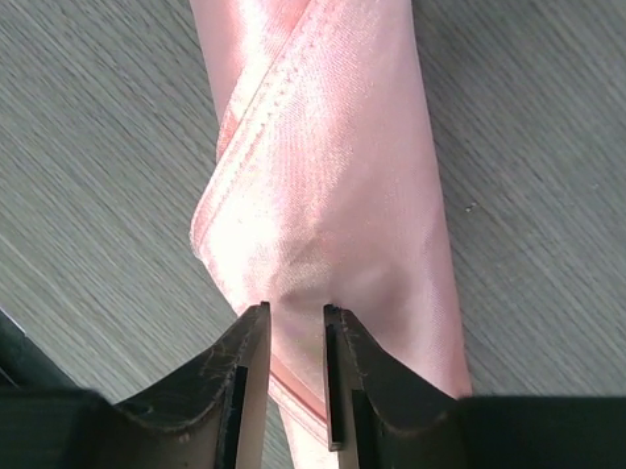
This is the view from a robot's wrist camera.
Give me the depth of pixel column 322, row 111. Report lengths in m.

0.136m

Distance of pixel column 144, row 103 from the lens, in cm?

17.7cm

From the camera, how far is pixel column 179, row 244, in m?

0.189m

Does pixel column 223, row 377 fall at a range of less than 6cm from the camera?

No

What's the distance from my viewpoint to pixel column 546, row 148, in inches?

6.2in

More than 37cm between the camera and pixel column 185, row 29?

No

